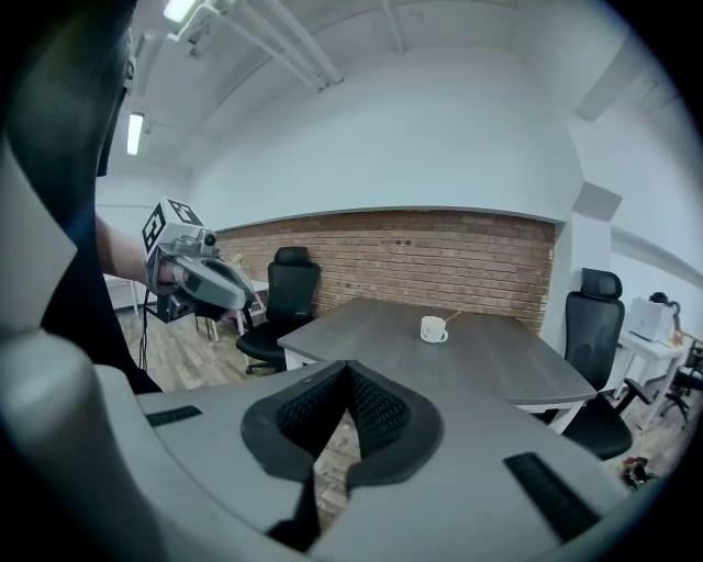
Input: closer to camera: point (308, 240) or point (431, 172)? Format: JSON
Output: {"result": "point (431, 172)"}
Input: closer to camera: point (354, 168) or point (289, 180)? Format: JSON
Output: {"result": "point (354, 168)"}
Input: closer to camera: point (279, 255) or point (305, 170)? Format: JSON
Output: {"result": "point (305, 170)"}
Input: Point (233, 329): more than 3 m from the lens or not? Format: JSON
Output: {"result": false}
Input: Report the point-to-point distance between point (233, 329) and point (289, 180). Report lengths in metres. Format: JSON
Output: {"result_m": 2.14}
Input: What's the 3D distance point (354, 168) to point (431, 172)? Report lengths in metres. Format: JSON
Output: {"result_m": 0.53}
Input: I'm wondering how far point (308, 240) is from point (279, 255). Report lengths in metres. Format: JSON
Output: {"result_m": 0.29}
